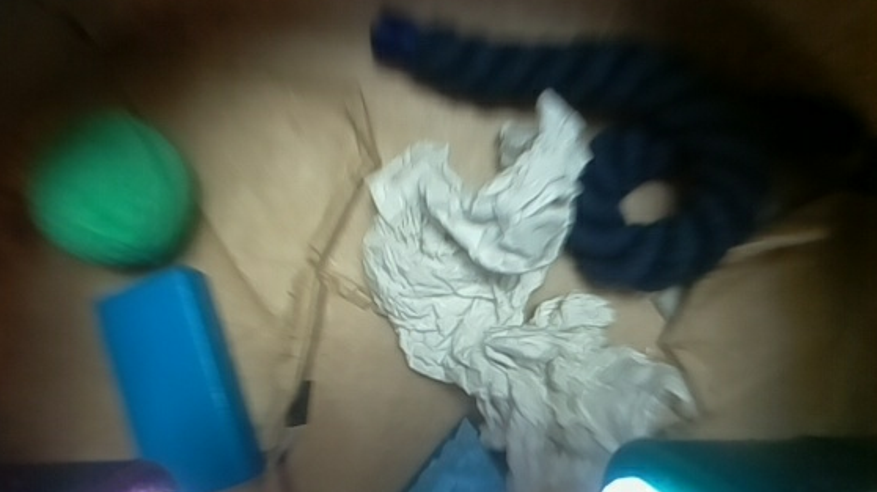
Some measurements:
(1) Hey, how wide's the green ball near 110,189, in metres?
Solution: approx. 0.040 m
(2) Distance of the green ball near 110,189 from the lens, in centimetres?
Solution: approx. 12.5 cm
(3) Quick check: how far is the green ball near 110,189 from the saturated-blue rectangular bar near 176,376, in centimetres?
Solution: approx. 5.1 cm
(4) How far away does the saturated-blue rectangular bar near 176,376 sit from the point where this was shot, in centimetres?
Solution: approx. 14.0 cm
